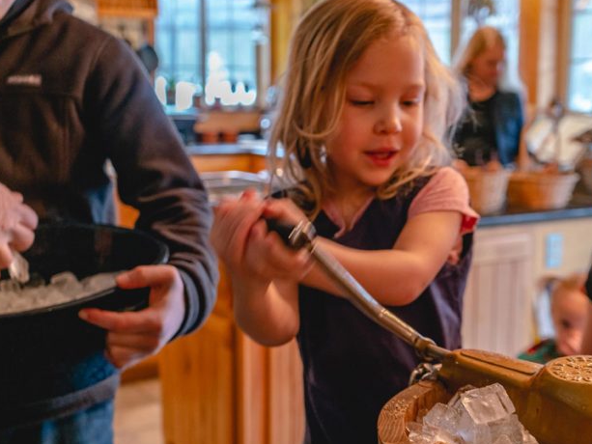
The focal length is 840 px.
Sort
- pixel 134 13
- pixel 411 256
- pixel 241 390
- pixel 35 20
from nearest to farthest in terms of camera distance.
pixel 411 256
pixel 35 20
pixel 241 390
pixel 134 13

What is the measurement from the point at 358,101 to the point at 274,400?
1.64 m

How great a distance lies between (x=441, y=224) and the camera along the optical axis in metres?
1.06

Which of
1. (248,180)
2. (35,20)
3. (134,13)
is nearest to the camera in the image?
(35,20)

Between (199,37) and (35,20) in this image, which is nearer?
(35,20)

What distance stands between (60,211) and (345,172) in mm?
427

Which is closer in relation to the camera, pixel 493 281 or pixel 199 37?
pixel 493 281

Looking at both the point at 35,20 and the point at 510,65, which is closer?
the point at 35,20

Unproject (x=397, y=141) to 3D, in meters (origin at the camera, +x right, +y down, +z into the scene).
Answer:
(0.13, -0.10, 1.06)

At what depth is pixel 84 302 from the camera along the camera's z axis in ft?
3.15

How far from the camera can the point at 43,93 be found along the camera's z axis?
1224mm

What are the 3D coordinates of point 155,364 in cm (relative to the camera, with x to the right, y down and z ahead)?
(-68, 70, 418)

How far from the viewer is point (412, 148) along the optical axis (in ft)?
3.58

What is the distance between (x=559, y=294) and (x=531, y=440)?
1352 millimetres

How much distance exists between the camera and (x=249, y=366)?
8.18 feet

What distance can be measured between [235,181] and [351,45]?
8.36ft

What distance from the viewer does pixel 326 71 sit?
42.0 inches

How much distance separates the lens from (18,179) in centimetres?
122

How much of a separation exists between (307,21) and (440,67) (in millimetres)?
193

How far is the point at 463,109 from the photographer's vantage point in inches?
53.8

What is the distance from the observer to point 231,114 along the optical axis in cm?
909

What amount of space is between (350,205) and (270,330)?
0.21 meters

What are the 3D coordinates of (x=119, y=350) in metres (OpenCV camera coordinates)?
(-0.21, 0.16, 1.03)
